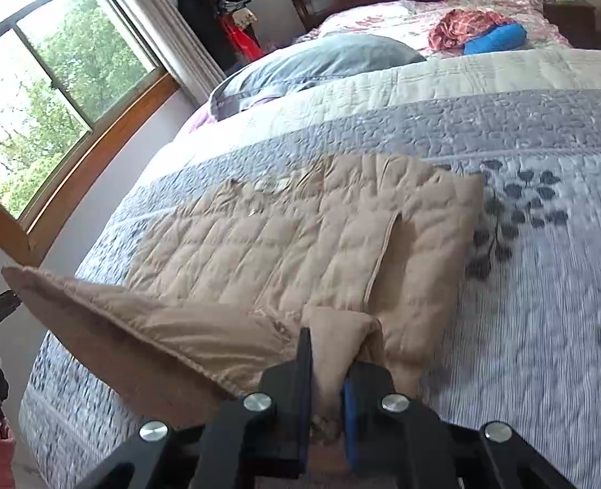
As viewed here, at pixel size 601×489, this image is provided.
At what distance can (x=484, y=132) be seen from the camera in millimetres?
368

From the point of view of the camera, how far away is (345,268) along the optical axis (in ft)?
1.048

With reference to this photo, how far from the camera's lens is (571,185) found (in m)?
0.261

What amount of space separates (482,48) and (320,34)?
4.251 ft

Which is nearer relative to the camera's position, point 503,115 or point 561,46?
point 503,115

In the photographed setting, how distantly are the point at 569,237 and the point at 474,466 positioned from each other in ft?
0.929

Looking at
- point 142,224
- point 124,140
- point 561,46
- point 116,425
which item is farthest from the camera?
point 124,140

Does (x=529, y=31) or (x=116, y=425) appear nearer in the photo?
(x=116, y=425)

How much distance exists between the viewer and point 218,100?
3.728 ft

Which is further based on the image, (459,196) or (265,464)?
(459,196)

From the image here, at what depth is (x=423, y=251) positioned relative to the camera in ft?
0.943

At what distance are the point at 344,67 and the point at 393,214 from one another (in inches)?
29.20

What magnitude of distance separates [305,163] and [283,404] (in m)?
0.461

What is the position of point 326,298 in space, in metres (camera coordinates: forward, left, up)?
(0.308, -0.024, -0.050)

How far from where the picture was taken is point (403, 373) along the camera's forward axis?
0.754ft

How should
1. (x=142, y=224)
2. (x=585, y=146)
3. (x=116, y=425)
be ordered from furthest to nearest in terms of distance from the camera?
(x=142, y=224) > (x=116, y=425) > (x=585, y=146)

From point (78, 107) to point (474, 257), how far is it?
1982 mm

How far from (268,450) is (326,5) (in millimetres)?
2841

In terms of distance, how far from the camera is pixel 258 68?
1.062m

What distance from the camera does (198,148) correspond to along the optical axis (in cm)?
81.3

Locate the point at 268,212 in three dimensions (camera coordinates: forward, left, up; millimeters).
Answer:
(451, 44, 43)

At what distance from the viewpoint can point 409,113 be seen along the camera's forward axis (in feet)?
1.526

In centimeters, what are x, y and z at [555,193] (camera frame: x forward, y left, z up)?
(26.8, -26.2, 5.7)
